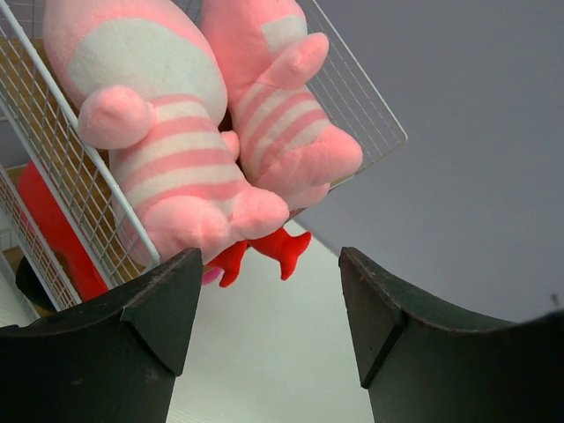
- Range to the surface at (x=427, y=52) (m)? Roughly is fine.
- Somewhere near 0.52 m.
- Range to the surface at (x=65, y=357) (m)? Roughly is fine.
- Somewhere near 0.06 m.
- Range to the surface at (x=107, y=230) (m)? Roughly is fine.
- Somewhere near 0.19 m.
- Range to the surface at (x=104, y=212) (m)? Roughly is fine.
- Somewhere near 0.18 m.
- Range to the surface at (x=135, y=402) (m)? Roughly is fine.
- Somewhere near 0.08 m.
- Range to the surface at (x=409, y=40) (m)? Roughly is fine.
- Somewhere near 0.52 m.
